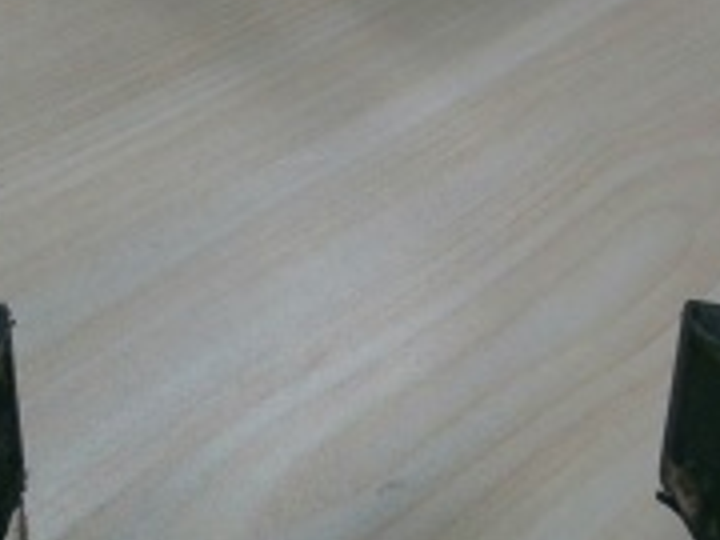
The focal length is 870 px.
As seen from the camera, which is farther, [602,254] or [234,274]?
[602,254]

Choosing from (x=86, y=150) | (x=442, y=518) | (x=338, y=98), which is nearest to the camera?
(x=442, y=518)

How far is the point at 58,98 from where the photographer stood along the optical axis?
6.37 inches

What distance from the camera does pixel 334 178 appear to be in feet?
0.541

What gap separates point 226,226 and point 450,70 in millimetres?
67

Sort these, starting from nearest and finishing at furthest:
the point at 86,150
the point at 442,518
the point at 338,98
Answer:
the point at 442,518
the point at 86,150
the point at 338,98

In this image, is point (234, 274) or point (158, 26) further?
point (158, 26)

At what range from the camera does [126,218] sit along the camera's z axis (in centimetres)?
14.9

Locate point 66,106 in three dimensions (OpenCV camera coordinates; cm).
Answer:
(-5.6, -3.1, 16.1)

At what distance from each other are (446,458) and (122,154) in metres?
0.079

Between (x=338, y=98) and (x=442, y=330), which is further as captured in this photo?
(x=338, y=98)

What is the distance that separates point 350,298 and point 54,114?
2.61 inches

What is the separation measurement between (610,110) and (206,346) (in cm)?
10.6

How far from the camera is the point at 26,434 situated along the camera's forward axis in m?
0.124

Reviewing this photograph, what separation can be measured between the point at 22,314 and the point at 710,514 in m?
0.101

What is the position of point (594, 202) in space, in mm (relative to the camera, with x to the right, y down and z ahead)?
(45, -13, 175)

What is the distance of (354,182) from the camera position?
165 millimetres

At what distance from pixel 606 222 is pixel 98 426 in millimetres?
103

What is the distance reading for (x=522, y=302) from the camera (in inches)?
6.17

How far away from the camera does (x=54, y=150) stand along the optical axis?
154 millimetres

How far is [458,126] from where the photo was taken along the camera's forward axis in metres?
0.180

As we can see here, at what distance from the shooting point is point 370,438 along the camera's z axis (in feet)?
0.443

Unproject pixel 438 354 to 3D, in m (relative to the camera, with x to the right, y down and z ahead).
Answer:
(0.013, 0.014, 0.147)
